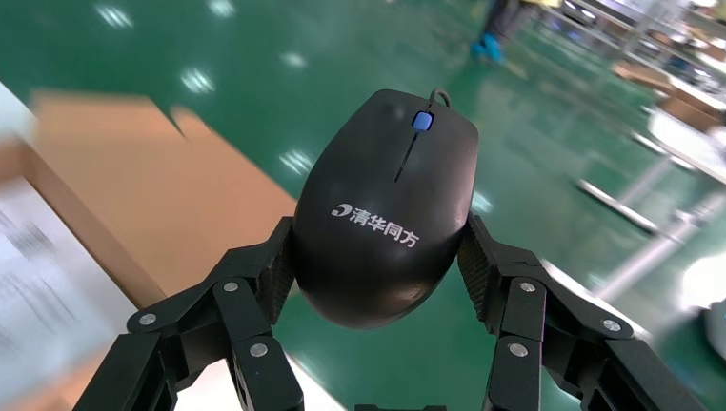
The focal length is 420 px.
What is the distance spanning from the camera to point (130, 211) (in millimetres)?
355

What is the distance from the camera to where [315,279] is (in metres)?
0.131

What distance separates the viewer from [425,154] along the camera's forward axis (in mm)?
138

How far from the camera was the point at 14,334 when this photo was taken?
0.975ft

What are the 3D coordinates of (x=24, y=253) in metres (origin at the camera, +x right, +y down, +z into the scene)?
(-0.286, 0.041, 0.343)

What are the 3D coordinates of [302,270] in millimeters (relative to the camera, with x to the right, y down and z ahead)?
(-20, 22, 137)

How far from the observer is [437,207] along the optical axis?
132 millimetres

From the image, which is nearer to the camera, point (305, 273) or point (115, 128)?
point (305, 273)

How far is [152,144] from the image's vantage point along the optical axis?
1.369ft

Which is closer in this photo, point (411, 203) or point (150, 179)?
point (411, 203)

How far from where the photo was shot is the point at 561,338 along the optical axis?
105mm

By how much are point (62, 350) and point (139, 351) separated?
0.286 meters

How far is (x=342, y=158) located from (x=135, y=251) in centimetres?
26.5

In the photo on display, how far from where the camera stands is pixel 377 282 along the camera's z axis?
4.88 inches

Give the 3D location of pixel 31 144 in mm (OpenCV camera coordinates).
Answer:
(-293, -54, 363)

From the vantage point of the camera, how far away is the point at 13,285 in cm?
32.1

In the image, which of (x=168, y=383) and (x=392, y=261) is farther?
(x=392, y=261)

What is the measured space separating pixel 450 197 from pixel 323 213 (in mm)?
41

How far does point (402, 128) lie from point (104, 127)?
378 millimetres

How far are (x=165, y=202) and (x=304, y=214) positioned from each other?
0.942 feet

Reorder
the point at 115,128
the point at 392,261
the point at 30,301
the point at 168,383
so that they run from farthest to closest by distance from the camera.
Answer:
the point at 115,128, the point at 30,301, the point at 392,261, the point at 168,383

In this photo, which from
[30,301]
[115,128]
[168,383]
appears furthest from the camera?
[115,128]

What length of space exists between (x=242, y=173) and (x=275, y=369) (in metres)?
0.398
